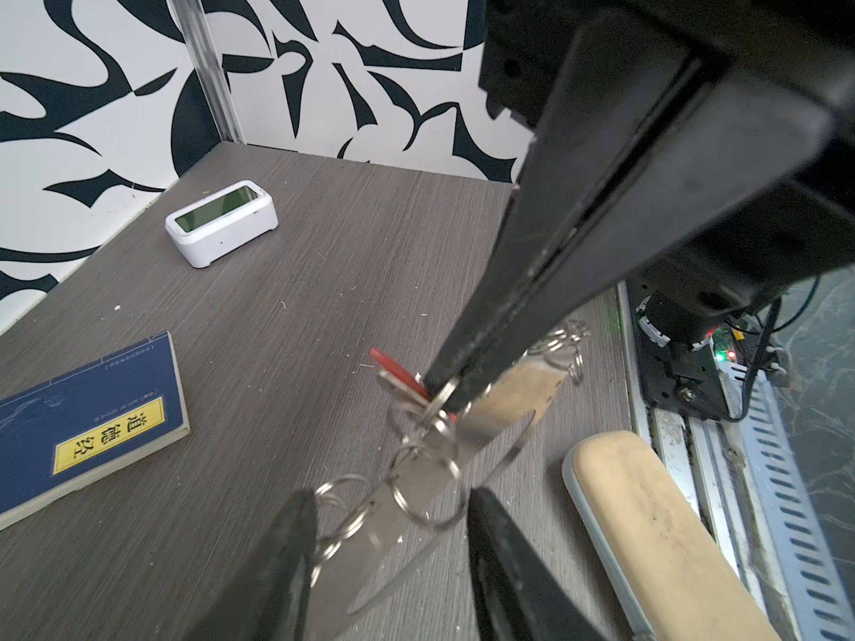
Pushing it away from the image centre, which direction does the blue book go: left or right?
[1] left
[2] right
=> 1
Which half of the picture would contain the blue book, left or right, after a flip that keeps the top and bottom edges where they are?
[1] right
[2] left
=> 1
